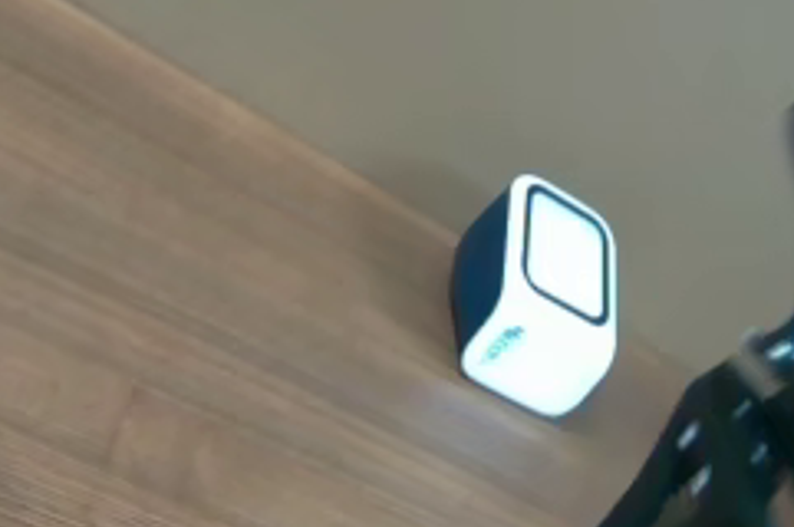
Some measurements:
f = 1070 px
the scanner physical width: 10.1 cm
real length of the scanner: 14.7 cm
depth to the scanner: 62.2 cm
